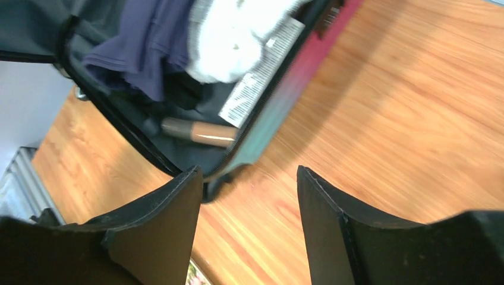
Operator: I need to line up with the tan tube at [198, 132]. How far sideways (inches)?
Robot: left 2.7
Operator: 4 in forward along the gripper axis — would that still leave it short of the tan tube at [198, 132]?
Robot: Yes.
